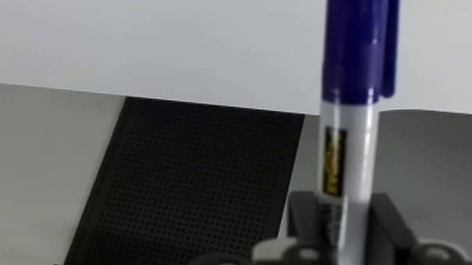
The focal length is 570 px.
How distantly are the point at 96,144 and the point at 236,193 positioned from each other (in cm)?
26.5

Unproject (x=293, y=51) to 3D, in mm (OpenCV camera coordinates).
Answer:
(51, -72, 513)

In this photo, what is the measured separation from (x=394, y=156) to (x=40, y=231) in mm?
609

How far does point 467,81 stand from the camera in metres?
0.491

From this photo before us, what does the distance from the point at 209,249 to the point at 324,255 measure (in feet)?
2.545

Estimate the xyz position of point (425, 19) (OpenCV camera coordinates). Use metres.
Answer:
(0.145, -0.086, 0.438)

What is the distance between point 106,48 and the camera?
1.925ft

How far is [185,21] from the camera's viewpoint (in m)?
0.513

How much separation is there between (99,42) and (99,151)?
43.6cm

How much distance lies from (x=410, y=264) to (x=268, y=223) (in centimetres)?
76.8

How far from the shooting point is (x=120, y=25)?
54.5 cm

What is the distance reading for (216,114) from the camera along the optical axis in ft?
3.214

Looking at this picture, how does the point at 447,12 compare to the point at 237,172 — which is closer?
the point at 447,12

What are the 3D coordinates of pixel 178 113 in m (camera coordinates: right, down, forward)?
(-0.099, -0.032, 0.991)

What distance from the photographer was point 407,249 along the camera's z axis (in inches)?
5.26

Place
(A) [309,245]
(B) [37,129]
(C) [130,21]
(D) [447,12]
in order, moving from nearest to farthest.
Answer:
(A) [309,245]
(D) [447,12]
(C) [130,21]
(B) [37,129]

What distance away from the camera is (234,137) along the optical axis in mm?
958

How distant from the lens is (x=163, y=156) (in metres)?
0.963

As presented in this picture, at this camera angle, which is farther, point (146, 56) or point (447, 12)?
point (146, 56)

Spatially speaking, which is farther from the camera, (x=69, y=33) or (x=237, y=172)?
(x=237, y=172)

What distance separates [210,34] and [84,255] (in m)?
0.534

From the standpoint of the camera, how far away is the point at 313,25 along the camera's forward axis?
0.477m

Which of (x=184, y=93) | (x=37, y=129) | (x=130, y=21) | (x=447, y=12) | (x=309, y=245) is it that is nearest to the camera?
(x=309, y=245)
